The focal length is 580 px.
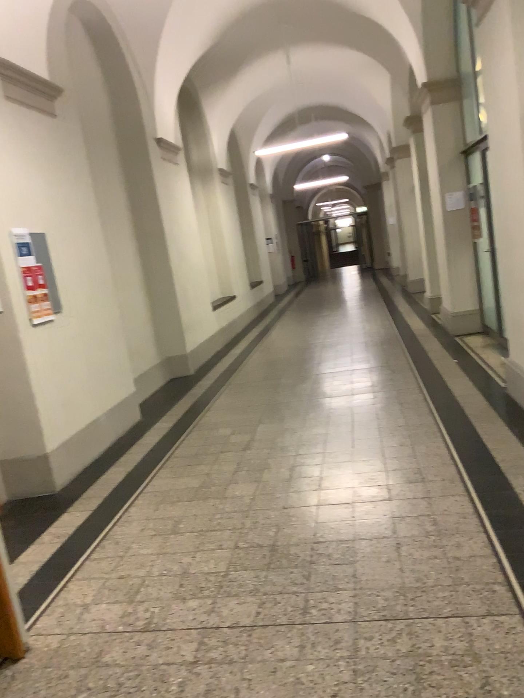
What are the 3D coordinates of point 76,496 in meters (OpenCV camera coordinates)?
(-1.26, 1.06, 3.97)

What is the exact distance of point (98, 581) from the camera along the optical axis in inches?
111

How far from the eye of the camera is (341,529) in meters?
2.96

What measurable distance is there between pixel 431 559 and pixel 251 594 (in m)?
0.81

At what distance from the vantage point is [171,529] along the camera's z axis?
3.25m

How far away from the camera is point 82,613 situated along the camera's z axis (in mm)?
2570

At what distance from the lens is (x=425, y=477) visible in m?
3.39

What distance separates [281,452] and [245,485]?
535 mm

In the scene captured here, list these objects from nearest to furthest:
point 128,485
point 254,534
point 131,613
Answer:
point 131,613 < point 254,534 < point 128,485

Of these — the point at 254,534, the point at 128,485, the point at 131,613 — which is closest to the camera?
the point at 131,613

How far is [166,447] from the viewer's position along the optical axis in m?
4.71

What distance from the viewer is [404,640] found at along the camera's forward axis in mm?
2086

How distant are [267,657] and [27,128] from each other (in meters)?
3.81

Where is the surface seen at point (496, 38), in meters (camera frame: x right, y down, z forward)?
(1.57, -2.02, 3.85)

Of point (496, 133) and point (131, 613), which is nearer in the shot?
point (131, 613)

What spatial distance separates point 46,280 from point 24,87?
1.42 metres

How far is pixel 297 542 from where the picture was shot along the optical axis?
9.50 feet

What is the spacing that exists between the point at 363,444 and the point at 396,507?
99cm

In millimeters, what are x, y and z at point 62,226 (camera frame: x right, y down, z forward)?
(-1564, -909, 4574)

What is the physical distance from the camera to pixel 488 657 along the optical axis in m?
1.95

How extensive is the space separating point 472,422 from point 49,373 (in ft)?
9.74

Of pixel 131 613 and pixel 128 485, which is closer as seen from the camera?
pixel 131 613

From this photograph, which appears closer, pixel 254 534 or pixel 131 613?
pixel 131 613
